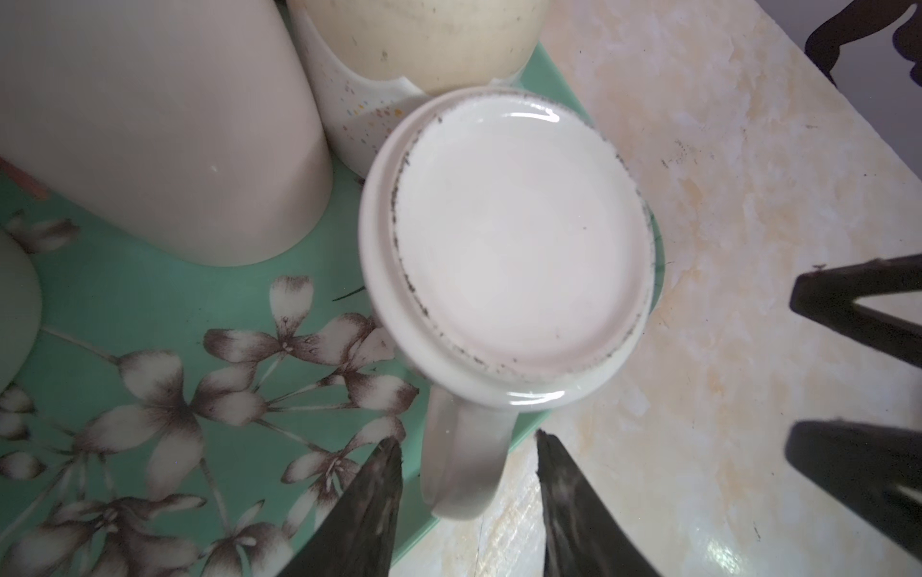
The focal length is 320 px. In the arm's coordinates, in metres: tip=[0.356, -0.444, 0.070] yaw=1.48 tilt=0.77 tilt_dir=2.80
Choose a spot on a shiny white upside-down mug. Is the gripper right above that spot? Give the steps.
Shiny white upside-down mug: pixel (503, 239)
Where the gripper would land: (465, 460)
Gap right in the picture ≈ 0.003 m
Gap up in the picture ≈ 0.054 m
Picture right, in the arm's axes = (cos(yaw), sin(yaw)) = (cos(1.48), sin(1.48)) = (0.091, 0.996)
Picture up, in the arm's axes = (-sin(yaw), cos(yaw)) = (-0.996, 0.091)
Move = gap right · picture right + gap up · picture up = 0.003 · (0.091, 0.996) + 0.054 · (-0.996, 0.091) = (-0.054, 0.008) m
Target = tip + move = (0.356, -0.444) + (-0.054, 0.008) = (0.302, -0.436) m
Length of the move = √((-0.054)² + 0.008²) = 0.055 m
Lined up (within 0.02 m)? 0.055 ≥ 0.02, so no
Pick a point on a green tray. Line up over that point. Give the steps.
Green tray: pixel (149, 294)
Where the gripper would land: (465, 460)
Gap right in the picture ≈ -0.116 m
Gap up in the picture ≈ 0.051 m
Picture right, in the arm's axes = (cos(yaw), sin(yaw)) = (cos(1.48), sin(1.48)) = (0.091, 0.996)
Picture up, in the arm's axes = (-sin(yaw), cos(yaw)) = (-0.996, 0.091)
Move = gap right · picture right + gap up · picture up = -0.116 · (0.091, 0.996) + 0.051 · (-0.996, 0.091) = (-0.061, -0.111) m
Target = tip + move = (0.356, -0.444) + (-0.061, -0.111) = (0.295, -0.555) m
Length of the move = √((-0.061)² + (-0.111)²) = 0.127 m
Lined up before the move (within 0.02 m)? 0.127 ≥ 0.02, so no
